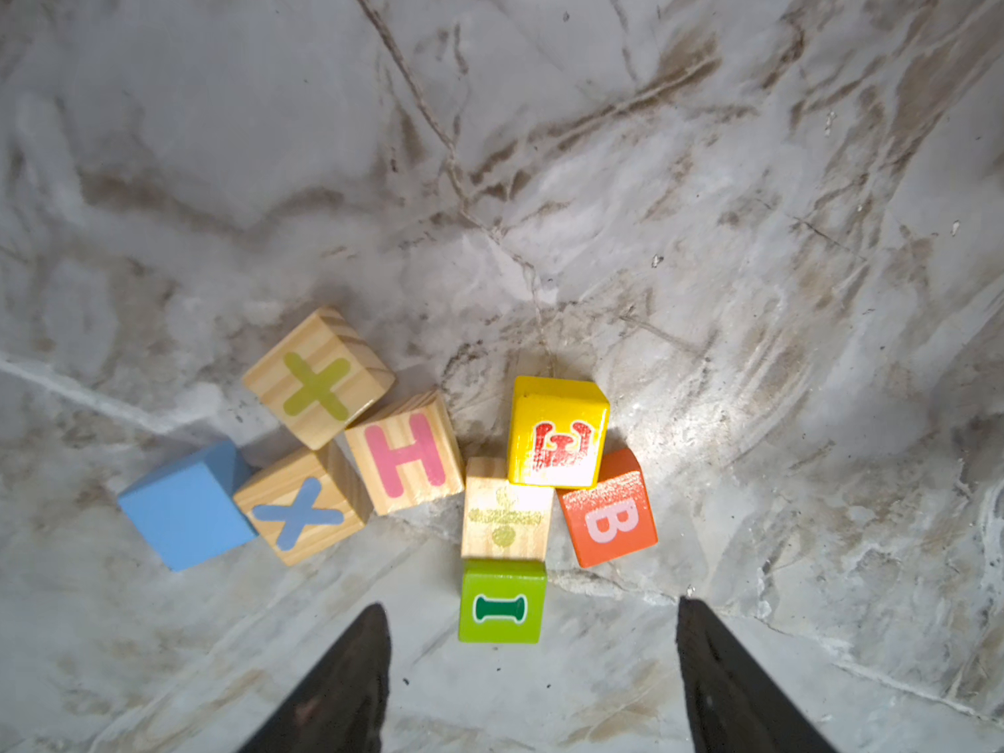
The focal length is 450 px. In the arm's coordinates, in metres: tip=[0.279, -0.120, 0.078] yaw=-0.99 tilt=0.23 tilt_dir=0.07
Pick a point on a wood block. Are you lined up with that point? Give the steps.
Wood block: pixel (402, 443)
Spot straight below the gripper: (520, 490)
Offset right in the image ~ -0.036 m
Offset up in the image ~ 0.019 m
Image right, in the arm's axes = (cos(yaw), sin(yaw)) = (cos(-0.99), sin(-0.99)) = (0.549, -0.836)
Image up, in the arm's axes = (-sin(yaw), cos(yaw)) = (0.836, 0.549)
Move = offset right * image right + offset up * image up = -0.036 * (0.549, -0.836) + 0.019 * (0.836, 0.549) = (-0.004, 0.041) m
Target = tip + move = (0.279, -0.120) + (-0.004, 0.041) = (0.275, -0.079) m
Length of the move = sqrt((-0.004)**2 + 0.041**2) = 0.041 m
Lined up (within 0.02 m)? 0.041 >= 0.02, so no
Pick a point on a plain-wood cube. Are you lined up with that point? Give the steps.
Plain-wood cube: pixel (305, 501)
Spot straight below the gripper: (520, 490)
Offset right in the image ~ -0.067 m
Offset up in the image ~ 0.001 m
Image right, in the arm's axes = (cos(yaw), sin(yaw)) = (cos(-0.99), sin(-0.99)) = (0.549, -0.836)
Image up, in the arm's axes = (-sin(yaw), cos(yaw)) = (0.836, 0.549)
Move = offset right * image right + offset up * image up = -0.067 * (0.549, -0.836) + 0.001 * (0.836, 0.549) = (-0.036, 0.057) m
Target = tip + move = (0.279, -0.120) + (-0.036, 0.057) = (0.243, -0.063) m
Length of the move = sqrt((-0.036)**2 + 0.057**2) = 0.067 m
Lined up (within 0.02 m)? 0.067 >= 0.02, so no
